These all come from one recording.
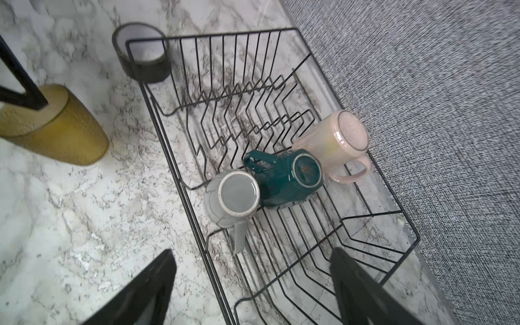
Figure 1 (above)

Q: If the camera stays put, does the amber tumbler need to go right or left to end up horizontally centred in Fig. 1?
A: Right
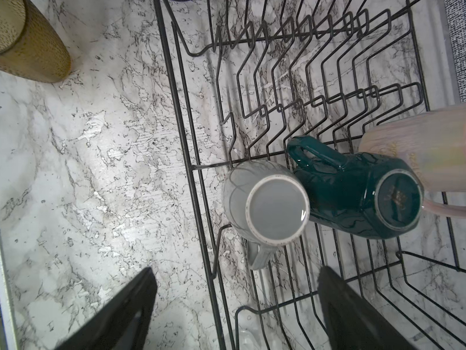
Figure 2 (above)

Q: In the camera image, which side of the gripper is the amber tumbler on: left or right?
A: Left
